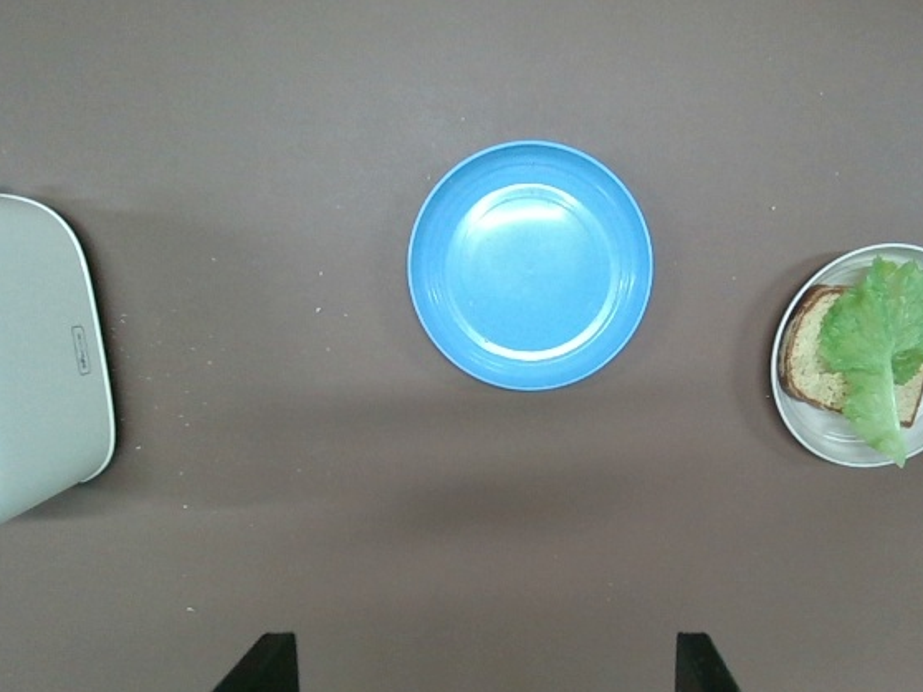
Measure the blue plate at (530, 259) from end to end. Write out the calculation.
Physical size ≈ 20.0 cm
Opposite edges: (530, 141), (530, 389)
Size in the image = 389 − 141 = 248 px
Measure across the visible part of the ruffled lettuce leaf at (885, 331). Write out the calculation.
Physical size ≈ 14.6 cm
Opposite edges: (851, 423), (912, 262)
Size in the image = √((912 − 851)² + (423 − 262)²) = 172 px
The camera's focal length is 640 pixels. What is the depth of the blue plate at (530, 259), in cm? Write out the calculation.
Distance = focal length × physical size ÷ size in the image = 640 × 20.0 ÷ 248 = 51.6 cm
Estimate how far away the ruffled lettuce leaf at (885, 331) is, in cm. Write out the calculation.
Distance = focal length × physical size ÷ size in the image = 640 × 14.6 ÷ 172 = 54.3 cm
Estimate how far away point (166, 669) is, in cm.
59.9
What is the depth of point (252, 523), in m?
0.57
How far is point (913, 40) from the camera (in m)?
0.53
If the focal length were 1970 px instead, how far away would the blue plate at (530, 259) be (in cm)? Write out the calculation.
Distance = focal length × physical size ÷ size in the image = 1970 × 20.0 ÷ 248 = 158.9 cm
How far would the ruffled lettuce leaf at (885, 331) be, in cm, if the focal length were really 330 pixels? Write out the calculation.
Distance = focal length × physical size ÷ size in the image = 330 × 14.6 ÷ 172 = 28.0 cm
